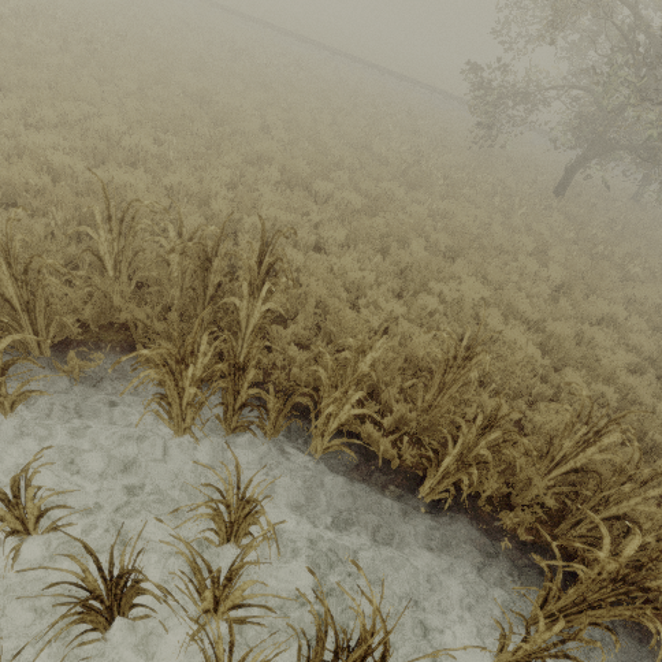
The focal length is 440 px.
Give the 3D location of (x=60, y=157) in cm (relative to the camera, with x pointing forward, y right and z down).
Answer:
(742, -448, -285)

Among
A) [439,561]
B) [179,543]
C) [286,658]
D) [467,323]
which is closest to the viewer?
[286,658]

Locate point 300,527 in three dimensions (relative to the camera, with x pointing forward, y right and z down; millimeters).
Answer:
(4445, -318, 2049)

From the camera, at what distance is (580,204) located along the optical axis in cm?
1734

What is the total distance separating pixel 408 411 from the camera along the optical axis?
5446 mm

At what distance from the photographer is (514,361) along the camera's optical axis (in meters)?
6.67

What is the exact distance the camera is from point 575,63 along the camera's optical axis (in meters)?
20.6

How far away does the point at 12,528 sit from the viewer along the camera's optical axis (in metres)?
3.39

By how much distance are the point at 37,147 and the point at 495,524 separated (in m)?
9.60

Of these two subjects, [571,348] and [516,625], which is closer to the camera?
[516,625]

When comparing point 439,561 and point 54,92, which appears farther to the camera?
point 54,92

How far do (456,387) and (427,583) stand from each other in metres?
2.12

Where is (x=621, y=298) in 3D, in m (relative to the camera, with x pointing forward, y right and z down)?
(11.28, 7.46, -0.79)

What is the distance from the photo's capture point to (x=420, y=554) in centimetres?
453

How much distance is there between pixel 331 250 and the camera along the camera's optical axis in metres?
8.77

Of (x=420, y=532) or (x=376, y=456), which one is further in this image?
(x=376, y=456)

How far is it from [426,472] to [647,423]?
4013 millimetres

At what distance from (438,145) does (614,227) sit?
23.3 ft

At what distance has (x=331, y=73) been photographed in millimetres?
24517

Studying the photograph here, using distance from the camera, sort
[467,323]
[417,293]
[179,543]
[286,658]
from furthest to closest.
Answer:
[417,293], [467,323], [179,543], [286,658]

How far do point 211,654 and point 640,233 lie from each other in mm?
20266

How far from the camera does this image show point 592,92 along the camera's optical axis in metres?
15.7

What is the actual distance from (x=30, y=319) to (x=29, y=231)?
6.09 feet
